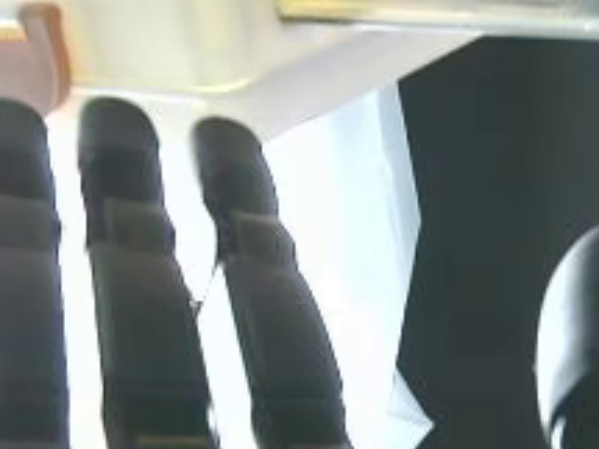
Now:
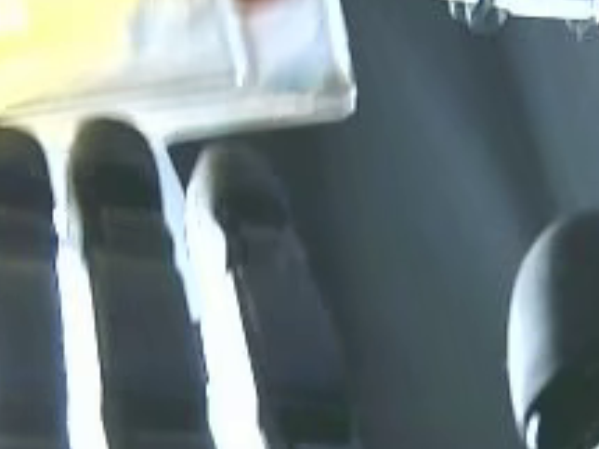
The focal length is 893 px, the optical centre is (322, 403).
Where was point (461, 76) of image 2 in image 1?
out of view
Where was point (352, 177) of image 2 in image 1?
[570, 136]
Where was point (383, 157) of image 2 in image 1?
out of view
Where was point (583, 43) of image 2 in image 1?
out of view
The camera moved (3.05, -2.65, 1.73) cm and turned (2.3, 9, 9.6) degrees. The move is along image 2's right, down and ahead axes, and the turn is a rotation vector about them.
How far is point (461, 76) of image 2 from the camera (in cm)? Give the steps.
Same point in image 1: out of view, so can't triangulate
Depth by eye ≈ 80.0 cm
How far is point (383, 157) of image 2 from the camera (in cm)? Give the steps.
Same point in image 1: out of view, so can't triangulate
Depth by eye ≈ 86.0 cm
